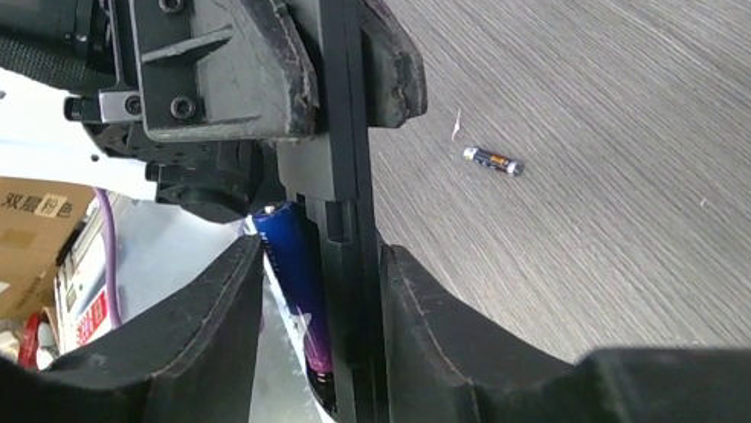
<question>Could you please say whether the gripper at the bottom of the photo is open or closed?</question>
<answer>Mostly closed, around a black object</answer>
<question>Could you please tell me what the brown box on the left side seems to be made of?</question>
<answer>Cardboard</answer>
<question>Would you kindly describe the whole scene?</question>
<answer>Black gripper fingers at the bottom are on either side of a long black object, with a blue and purple battery beside it and other dark mechanical parts above. A small dark battery lies on a grey, streaked surface to the right. On the left there are a brown box, a purple cable and some assorted clutter.</answer>
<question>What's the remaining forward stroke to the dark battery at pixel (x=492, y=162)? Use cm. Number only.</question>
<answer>17.4</answer>
